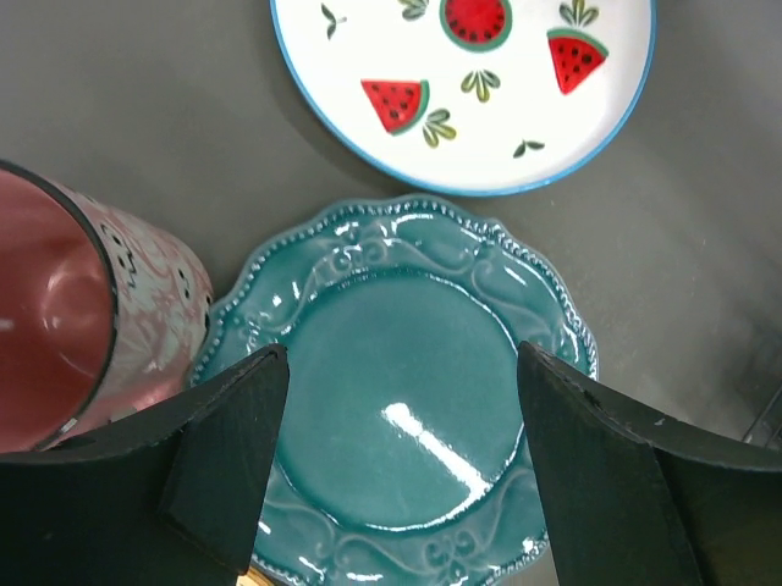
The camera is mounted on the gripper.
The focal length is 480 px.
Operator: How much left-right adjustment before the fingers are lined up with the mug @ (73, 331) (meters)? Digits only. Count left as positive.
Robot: 0.154
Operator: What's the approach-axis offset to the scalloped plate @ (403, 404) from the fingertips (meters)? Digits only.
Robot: 0.035
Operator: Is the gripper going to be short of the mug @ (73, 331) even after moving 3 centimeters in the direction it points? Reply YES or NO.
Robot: YES
